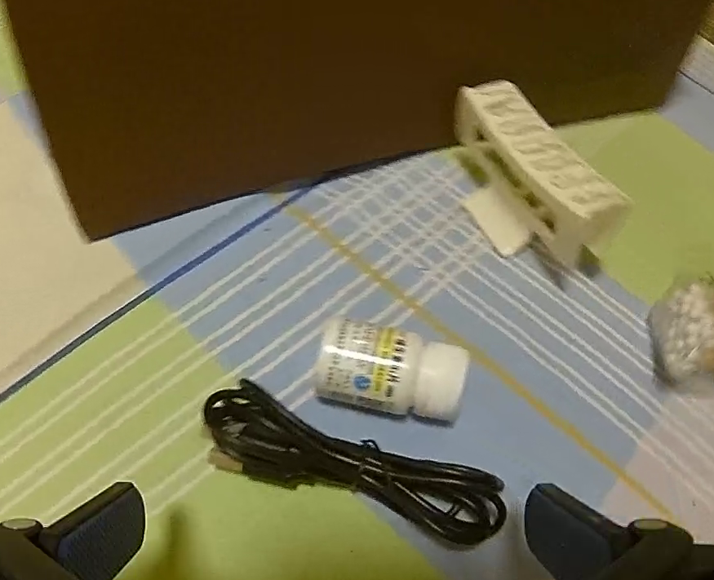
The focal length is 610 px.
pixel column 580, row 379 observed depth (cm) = 21
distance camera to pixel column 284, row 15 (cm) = 19
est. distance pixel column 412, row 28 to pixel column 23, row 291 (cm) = 18
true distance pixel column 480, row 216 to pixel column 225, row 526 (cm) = 16
